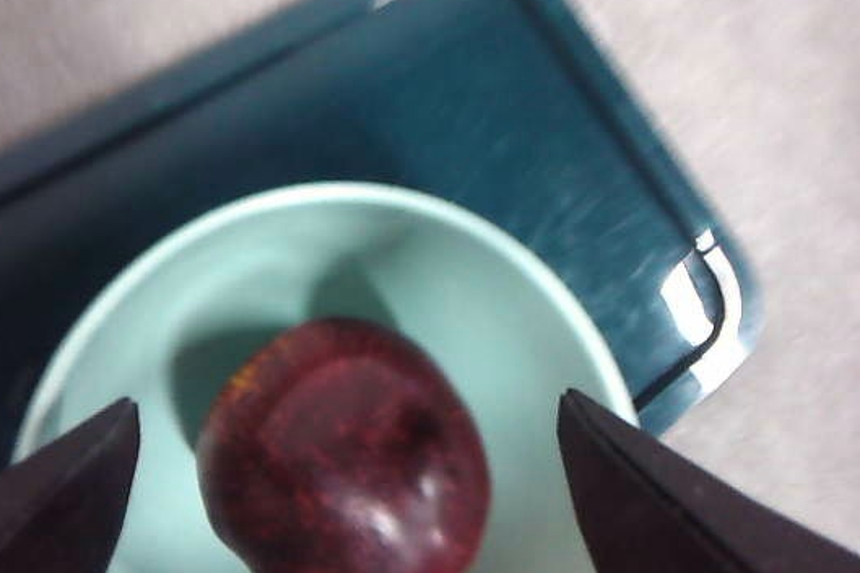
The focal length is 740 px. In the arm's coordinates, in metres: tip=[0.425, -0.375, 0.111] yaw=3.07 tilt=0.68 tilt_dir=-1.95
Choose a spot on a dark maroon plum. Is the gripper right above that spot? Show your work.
Dark maroon plum: at (345, 487)
Going straight down, the gripper lands at: (331, 420)
Gap right in the picture ≈ 0.002 m
Gap up in the picture ≈ -0.013 m
Picture right, in the arm's axes = (cos(yaw), sin(yaw)) = (cos(3.07), sin(3.07)) = (-0.997, 0.072)
Picture up, in the arm's axes = (-sin(yaw), cos(yaw)) = (-0.072, -0.997)
Move = gap right × picture right + gap up × picture up = 0.002 × (-0.997, 0.072) + (-0.013) × (-0.072, -0.997) = (-0.001, 0.013) m
New position = tip + move = (0.425, -0.375) + (-0.001, 0.013) = (0.424, -0.362) m
Distance to move = √((-0.001)² + 0.013²) = 0.013 m
Lined up (within 0.02 m)? 0.013 < 0.02, so yes
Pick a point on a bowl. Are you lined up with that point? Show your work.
Bowl: at (399, 259)
Going straight down, the gripper lands at: (331, 420)
Gap right in the picture ≈ 0.025 m
Gap up in the picture ≈ 0.042 m
Picture right, in the arm's axes = (cos(yaw), sin(yaw)) = (cos(3.07), sin(3.07)) = (-0.997, 0.072)
Picture up, in the arm's axes = (-sin(yaw), cos(yaw)) = (-0.072, -0.997)
Move = gap right × picture right + gap up × picture up = 0.025 × (-0.997, 0.072) + 0.042 × (-0.072, -0.997) = (-0.028, -0.040) m
New position = tip + move = (0.425, -0.375) + (-0.028, -0.040) = (0.397, -0.415) m
Distance to move = √((-0.028)² + (-0.040)²) = 0.049 m
Lined up (within 0.02 m)? 0.049 ≥ 0.02, so no
